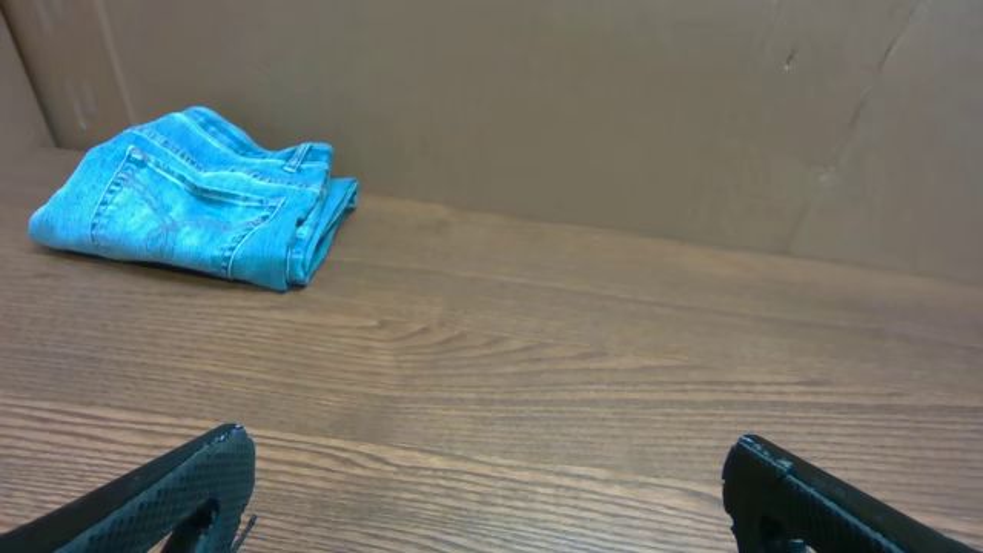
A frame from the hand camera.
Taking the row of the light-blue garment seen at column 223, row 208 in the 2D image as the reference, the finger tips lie below it.
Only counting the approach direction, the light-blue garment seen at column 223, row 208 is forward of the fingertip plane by 35 centimetres.
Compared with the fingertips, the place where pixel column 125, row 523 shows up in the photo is lower.
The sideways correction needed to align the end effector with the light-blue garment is 24 centimetres to the left.
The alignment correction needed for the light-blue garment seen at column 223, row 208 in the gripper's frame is 24 centimetres to the left and 7 centimetres down.
